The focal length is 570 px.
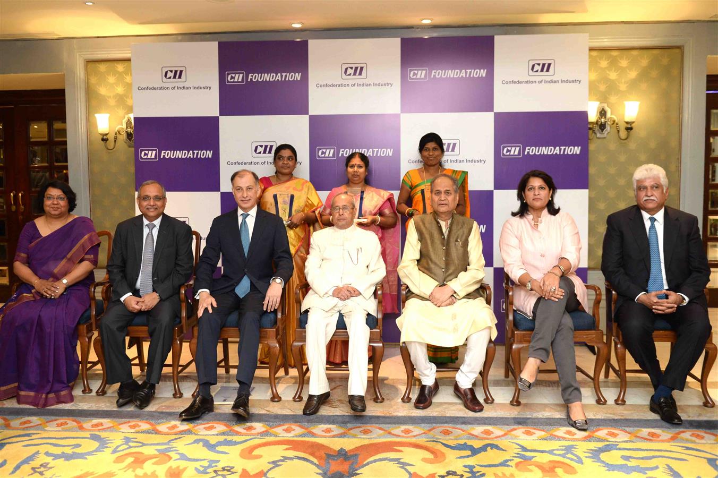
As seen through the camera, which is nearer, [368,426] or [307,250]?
[368,426]

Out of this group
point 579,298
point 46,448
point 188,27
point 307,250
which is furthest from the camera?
point 188,27

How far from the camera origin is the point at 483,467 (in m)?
2.78

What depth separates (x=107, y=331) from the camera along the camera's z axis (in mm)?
3707

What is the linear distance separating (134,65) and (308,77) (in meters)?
1.60

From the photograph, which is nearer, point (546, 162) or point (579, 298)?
point (579, 298)

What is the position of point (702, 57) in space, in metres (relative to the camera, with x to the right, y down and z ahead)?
(3.41, -1.80, 5.69)

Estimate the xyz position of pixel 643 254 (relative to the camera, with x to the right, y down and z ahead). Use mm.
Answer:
(1859, 102, 3742)

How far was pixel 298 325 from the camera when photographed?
3779 millimetres

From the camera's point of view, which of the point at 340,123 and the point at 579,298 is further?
the point at 340,123

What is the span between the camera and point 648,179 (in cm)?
373

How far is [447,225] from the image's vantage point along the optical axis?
395 cm

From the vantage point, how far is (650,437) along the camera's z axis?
314 cm

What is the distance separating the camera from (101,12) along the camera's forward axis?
5.21 m

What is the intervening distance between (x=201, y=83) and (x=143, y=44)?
631 millimetres

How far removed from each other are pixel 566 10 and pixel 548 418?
12.1 feet

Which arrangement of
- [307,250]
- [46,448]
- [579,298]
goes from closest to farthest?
[46,448], [579,298], [307,250]

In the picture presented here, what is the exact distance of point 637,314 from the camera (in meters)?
3.59

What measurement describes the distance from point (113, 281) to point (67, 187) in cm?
82

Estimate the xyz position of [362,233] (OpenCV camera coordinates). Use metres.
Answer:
(0.03, -0.04, 3.98)

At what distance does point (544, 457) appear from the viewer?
9.50 ft

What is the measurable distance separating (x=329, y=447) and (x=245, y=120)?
3.22m

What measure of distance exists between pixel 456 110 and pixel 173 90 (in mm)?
2580
